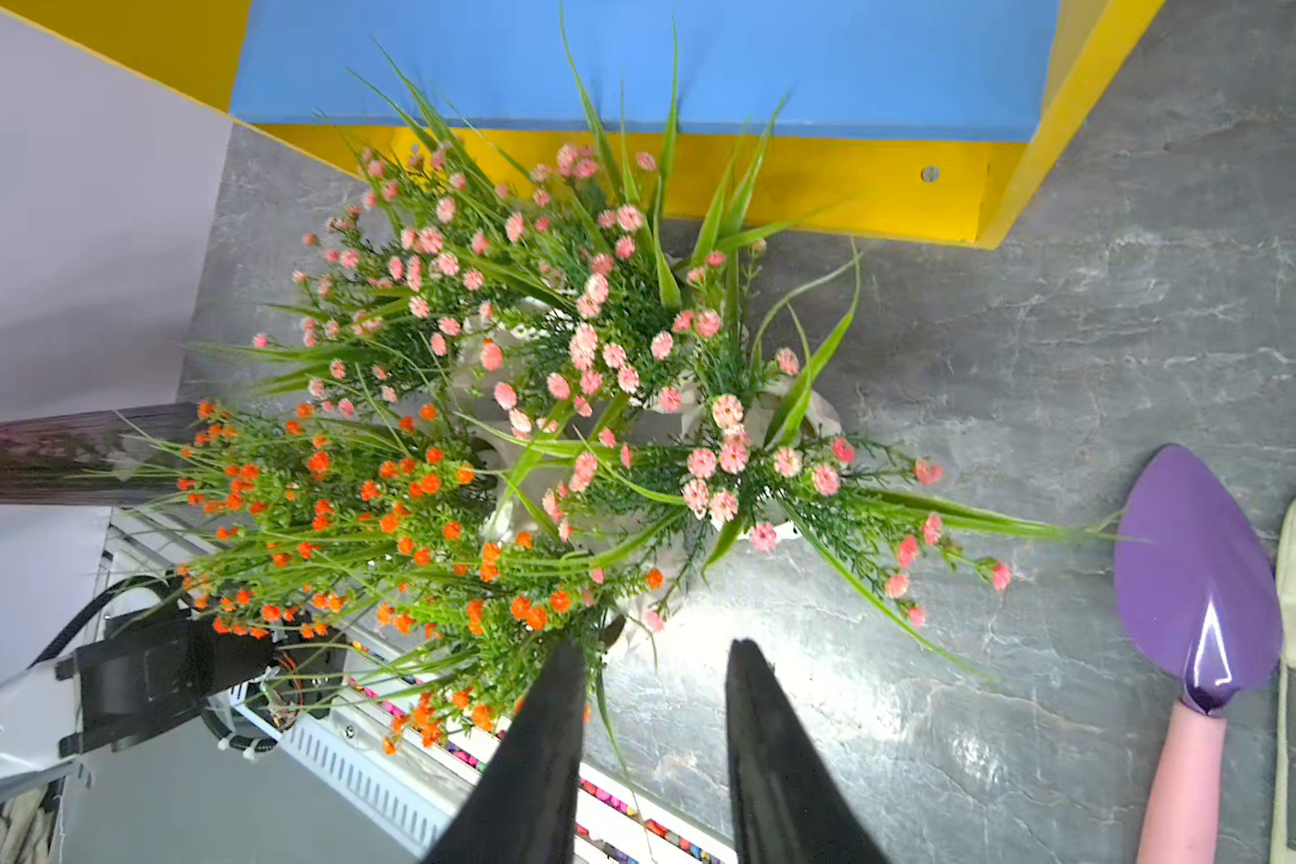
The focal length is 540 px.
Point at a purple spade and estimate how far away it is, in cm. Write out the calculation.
Position in the image: (1199, 614)
Endpoints: (1122, 621), (1258, 538)
Span in pixels = √((1258 − 1122)² + (621 − 538)²) = 159 px
Physical span ≈ 7.5 cm
Depth = focal length × physical span / span in pixels = 540 × 7.5 / 159 = 25.5 cm
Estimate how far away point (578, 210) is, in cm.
23.5
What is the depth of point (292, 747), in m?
0.50
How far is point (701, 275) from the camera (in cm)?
23.3
